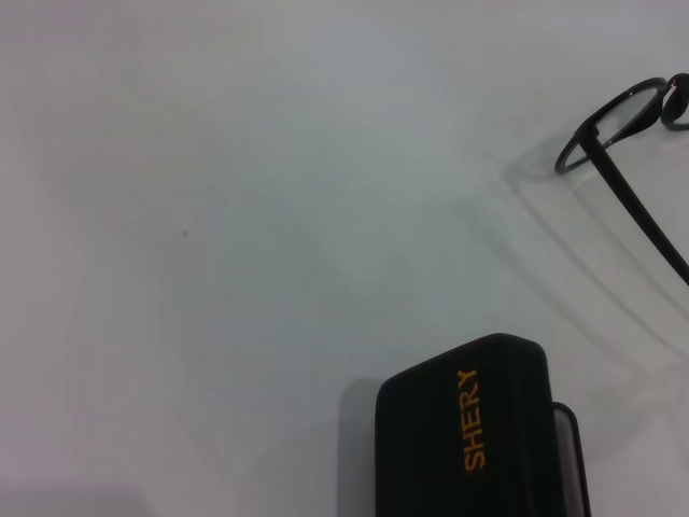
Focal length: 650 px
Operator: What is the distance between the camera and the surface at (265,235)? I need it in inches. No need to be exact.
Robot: ~12 in
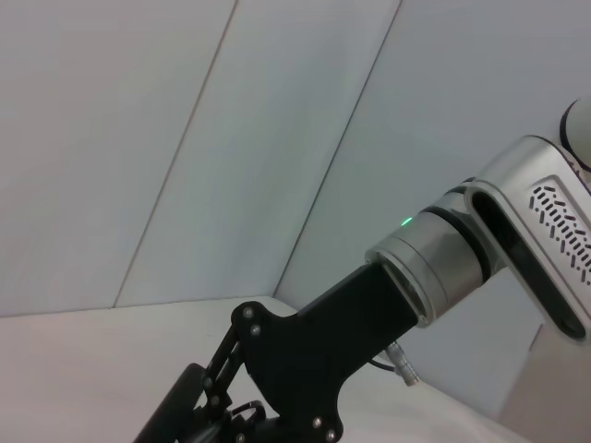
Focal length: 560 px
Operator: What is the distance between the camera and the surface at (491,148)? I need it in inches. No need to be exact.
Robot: ~34 in
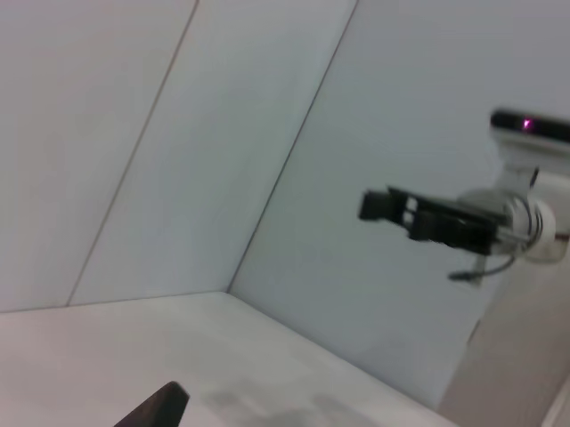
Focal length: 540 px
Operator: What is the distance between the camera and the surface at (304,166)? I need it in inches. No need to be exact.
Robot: ~37 in
